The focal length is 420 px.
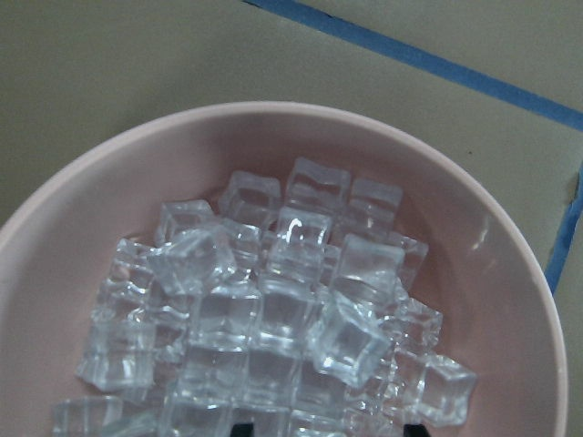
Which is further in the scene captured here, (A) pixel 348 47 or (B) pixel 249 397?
(A) pixel 348 47

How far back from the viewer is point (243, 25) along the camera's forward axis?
0.223 m

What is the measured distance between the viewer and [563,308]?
0.818 feet

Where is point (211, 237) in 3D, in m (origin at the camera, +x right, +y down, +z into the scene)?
(-0.032, 0.008, 0.165)

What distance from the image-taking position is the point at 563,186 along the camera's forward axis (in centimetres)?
24.5

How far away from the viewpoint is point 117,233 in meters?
0.175

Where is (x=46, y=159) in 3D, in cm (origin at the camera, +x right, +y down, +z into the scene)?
(-12.7, -3.0, 21.7)

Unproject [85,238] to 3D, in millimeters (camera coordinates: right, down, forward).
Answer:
(-78, 8, 158)

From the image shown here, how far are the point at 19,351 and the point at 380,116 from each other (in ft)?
0.648

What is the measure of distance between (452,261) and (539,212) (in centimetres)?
10.5

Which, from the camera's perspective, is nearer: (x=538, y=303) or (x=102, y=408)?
(x=538, y=303)

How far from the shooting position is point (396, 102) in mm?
233

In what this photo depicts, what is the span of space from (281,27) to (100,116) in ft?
0.346

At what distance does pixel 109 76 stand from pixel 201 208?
0.308 feet

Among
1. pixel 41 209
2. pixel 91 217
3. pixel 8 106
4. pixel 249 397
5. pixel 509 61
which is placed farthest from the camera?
pixel 509 61

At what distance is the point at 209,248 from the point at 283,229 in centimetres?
3.0

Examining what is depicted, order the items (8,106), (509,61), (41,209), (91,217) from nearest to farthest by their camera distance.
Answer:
(41,209) < (91,217) < (8,106) < (509,61)

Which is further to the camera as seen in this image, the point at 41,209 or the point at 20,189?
the point at 20,189

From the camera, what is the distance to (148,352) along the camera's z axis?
17.2cm

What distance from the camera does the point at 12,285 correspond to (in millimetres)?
136

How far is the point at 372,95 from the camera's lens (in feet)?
0.758

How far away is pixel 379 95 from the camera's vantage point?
0.231 meters

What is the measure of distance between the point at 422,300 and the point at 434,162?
8.5cm
